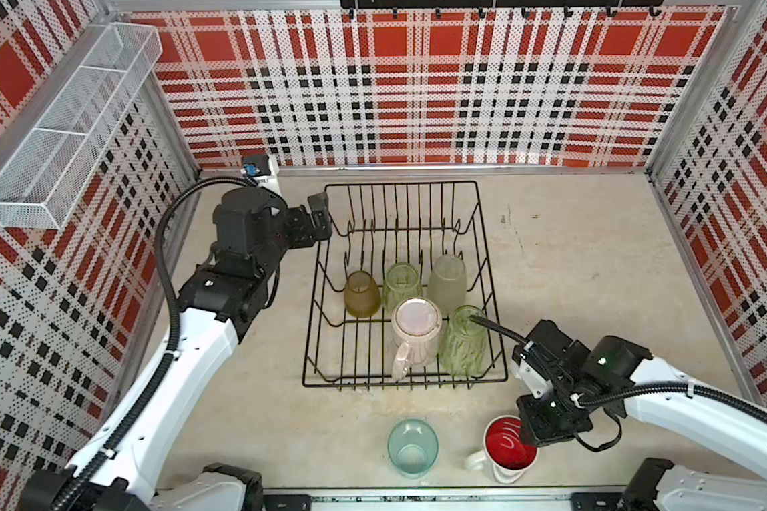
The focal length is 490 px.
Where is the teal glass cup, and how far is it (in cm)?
(412, 445), 81.6 cm
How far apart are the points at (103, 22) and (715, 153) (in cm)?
124.7
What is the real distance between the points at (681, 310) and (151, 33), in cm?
115.0
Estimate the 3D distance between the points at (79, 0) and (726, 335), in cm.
139.3
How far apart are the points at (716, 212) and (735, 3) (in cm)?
41.6
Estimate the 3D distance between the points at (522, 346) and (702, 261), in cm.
67.6
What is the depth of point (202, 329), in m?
0.508
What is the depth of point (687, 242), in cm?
114.8
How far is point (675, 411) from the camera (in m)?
0.508
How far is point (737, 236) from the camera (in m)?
0.980
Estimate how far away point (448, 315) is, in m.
0.794
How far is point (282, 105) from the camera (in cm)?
114.1
